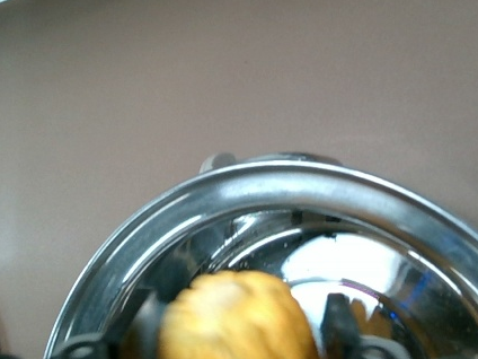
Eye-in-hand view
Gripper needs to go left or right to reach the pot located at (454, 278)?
Right
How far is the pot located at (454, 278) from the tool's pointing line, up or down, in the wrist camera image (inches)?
0.5 inches up
